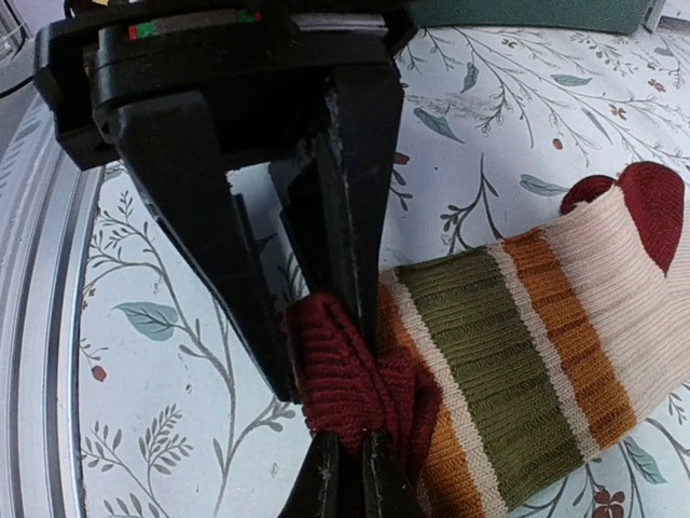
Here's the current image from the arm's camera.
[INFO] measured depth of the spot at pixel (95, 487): 9.7 centimeters
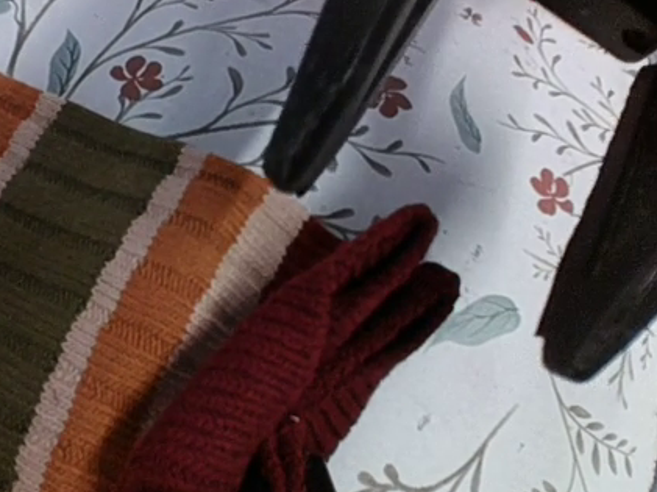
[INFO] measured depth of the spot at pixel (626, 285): 6.5 centimeters
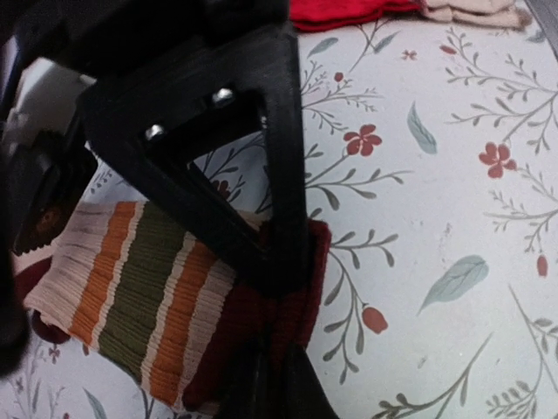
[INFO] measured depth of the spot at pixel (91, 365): 12.3 centimeters
